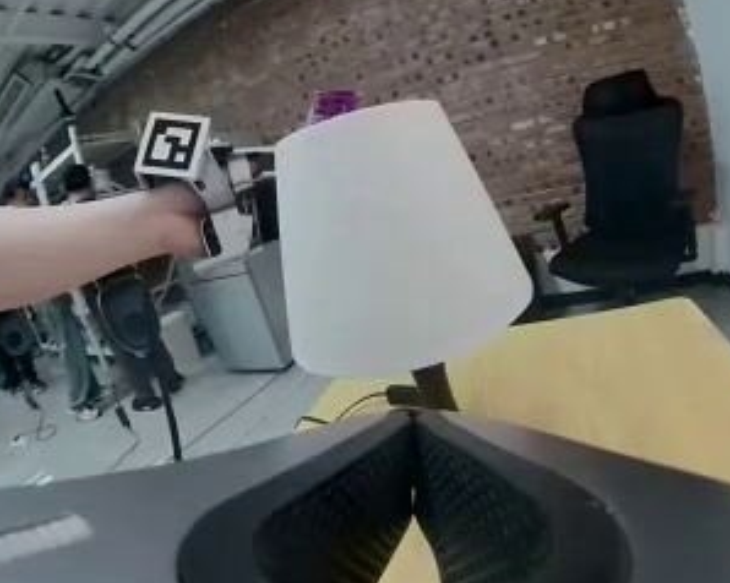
As for point <518, 295> and point <109, 363>, the farther away is point <109, 363>.
Point <439, 138> lies at a distance from point <258, 23> of about 257 centimeters.
From the viewpoint of this photo, point <726, 148> is 120 centimeters away.
